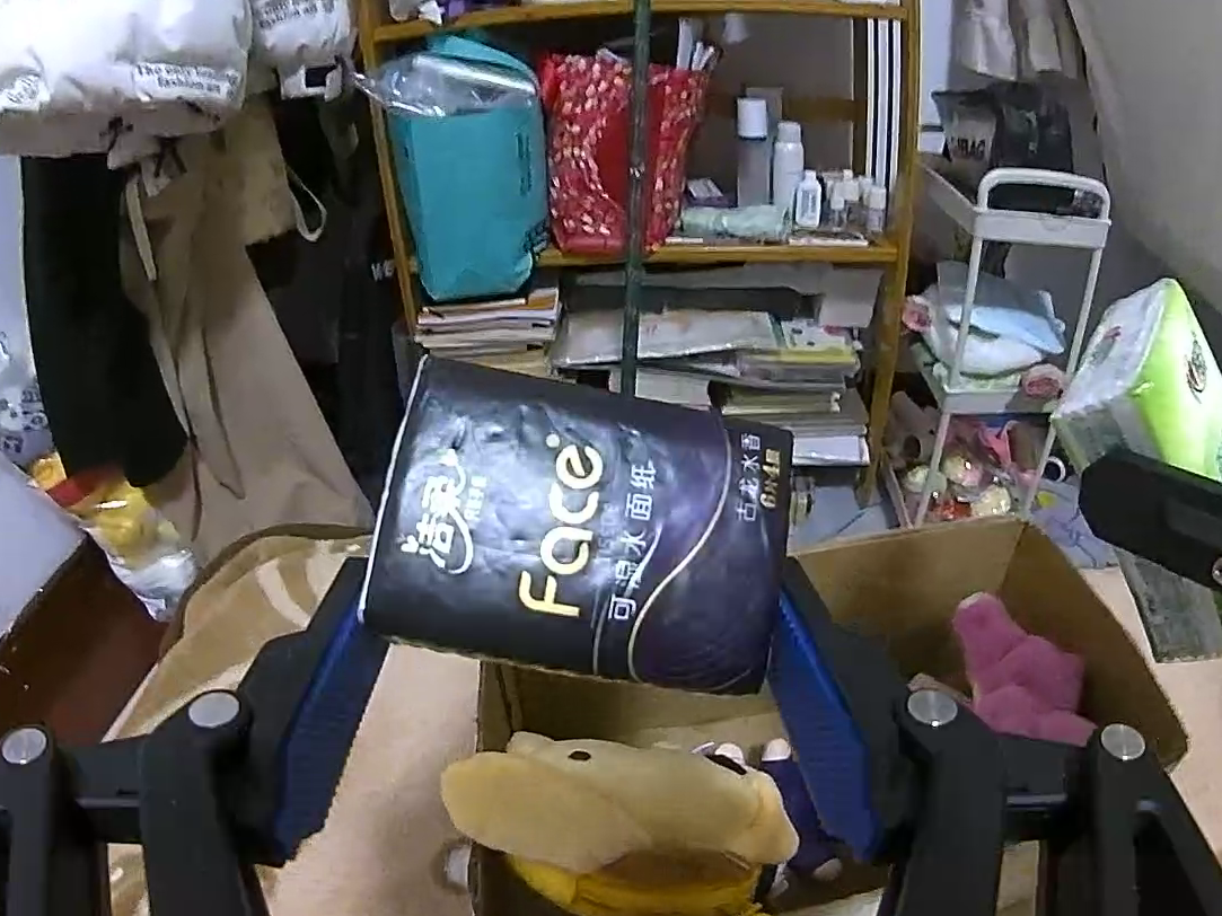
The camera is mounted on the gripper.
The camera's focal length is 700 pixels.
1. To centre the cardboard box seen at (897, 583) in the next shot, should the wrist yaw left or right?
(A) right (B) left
A
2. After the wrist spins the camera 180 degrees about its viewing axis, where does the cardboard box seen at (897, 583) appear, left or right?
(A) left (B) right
A
